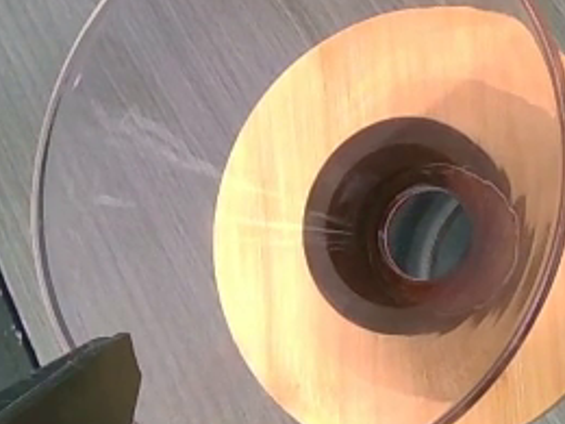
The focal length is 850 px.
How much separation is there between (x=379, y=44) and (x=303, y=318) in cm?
7.8

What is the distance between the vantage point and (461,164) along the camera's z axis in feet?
0.72

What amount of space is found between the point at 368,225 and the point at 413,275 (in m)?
0.02

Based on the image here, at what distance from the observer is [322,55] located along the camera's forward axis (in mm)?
243

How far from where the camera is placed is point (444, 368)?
212mm

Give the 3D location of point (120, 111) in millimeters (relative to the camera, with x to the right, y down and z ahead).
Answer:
(-37, -23, 206)

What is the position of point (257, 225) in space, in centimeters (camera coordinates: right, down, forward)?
(-0.7, 0.4, 24.6)

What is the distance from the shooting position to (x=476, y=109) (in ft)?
0.71

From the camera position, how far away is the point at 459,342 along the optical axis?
21.1 centimetres

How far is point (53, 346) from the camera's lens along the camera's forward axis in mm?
470

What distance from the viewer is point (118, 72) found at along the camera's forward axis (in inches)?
7.83

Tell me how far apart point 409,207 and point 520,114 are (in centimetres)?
4.3

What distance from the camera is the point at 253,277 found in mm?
244

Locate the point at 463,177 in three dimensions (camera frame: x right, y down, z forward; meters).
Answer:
(0.048, -0.009, 0.220)

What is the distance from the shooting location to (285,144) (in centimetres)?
24.5
